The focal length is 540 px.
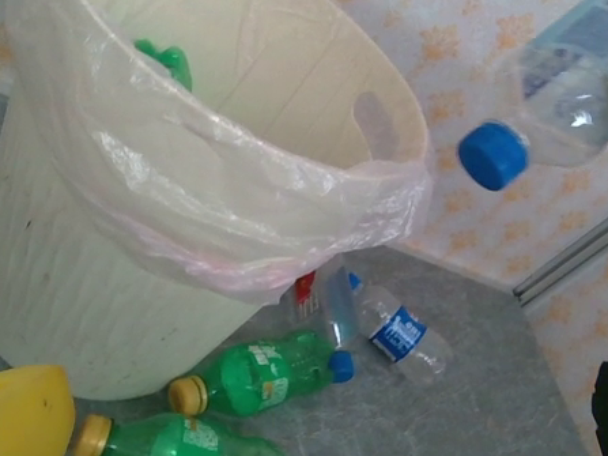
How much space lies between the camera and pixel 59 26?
0.764ft

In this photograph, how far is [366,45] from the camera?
1.412ft

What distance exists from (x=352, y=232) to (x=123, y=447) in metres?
0.236

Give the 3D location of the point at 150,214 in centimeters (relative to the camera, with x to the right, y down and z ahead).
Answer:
(-7.6, -0.7, 26.7)

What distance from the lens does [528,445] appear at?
70.8cm

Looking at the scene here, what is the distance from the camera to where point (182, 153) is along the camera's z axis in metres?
0.243

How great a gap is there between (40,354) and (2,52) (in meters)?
0.377

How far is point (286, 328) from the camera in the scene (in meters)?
0.599

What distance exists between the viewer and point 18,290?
1.181 feet

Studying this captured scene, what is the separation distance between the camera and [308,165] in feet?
0.808

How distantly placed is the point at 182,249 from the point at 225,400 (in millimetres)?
220

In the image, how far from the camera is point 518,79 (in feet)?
0.846

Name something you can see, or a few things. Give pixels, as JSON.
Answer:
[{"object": "small clear bottle", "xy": [395, 326]}]

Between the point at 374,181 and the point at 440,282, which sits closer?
the point at 374,181

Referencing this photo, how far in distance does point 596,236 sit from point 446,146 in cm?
36.0

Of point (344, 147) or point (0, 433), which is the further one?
point (344, 147)

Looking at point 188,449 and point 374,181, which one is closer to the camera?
point 374,181

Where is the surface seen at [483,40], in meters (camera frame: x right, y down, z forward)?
(0.220, -0.230, 0.633)
